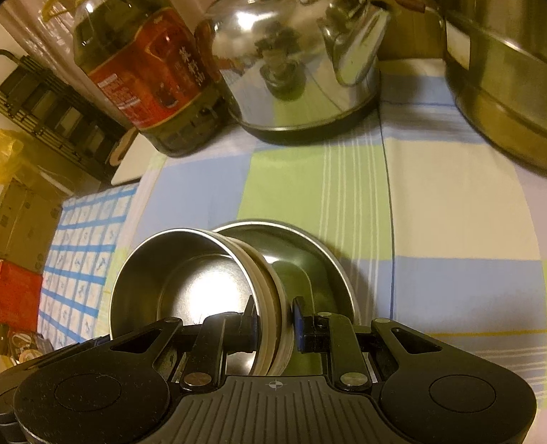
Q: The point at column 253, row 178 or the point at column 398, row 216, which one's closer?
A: the point at column 398, row 216
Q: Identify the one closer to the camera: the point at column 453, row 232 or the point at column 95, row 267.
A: the point at column 453, row 232
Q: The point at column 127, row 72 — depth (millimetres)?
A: roughly 264 millimetres
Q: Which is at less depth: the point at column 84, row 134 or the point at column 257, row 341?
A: the point at column 257, row 341
